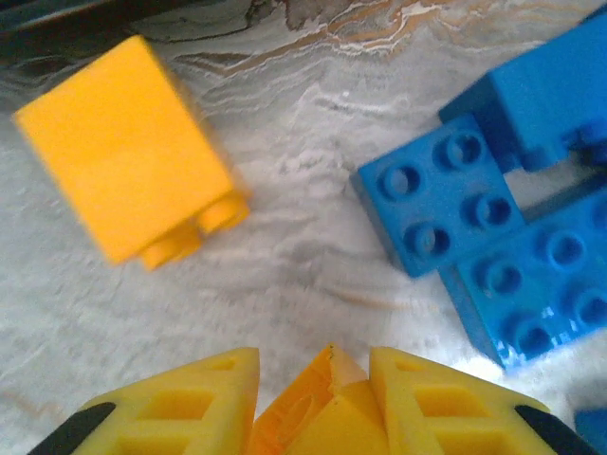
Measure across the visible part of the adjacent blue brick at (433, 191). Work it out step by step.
Real size ≈ 3.0 cm
Endpoints: (409, 143), (465, 254)
Size in pixels = sqrt((465 - 409)^2 + (254 - 143)^2) = 124 px
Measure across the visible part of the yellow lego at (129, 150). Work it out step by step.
Real size ≈ 4.7 cm
Endpoints: (78, 73), (195, 249)
Size in pixels = sqrt((195 - 78)^2 + (249 - 73)^2) = 211 px
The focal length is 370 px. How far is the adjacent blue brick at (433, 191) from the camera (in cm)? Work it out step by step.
Depth = focal length * real size / size in pixels = 370 * 3.0 / 124 = 9.0 cm
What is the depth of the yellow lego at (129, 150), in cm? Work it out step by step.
Depth = focal length * real size / size in pixels = 370 * 4.7 / 211 = 8.2 cm
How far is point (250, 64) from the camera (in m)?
0.108
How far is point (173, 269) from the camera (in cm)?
11.0
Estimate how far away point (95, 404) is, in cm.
6.3
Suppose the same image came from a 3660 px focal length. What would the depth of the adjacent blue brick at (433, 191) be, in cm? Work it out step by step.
Depth = focal length * real size / size in pixels = 3660 * 3.0 / 124 = 88.5 cm
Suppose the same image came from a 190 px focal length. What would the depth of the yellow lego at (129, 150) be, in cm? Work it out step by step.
Depth = focal length * real size / size in pixels = 190 * 4.7 / 211 = 4.2 cm
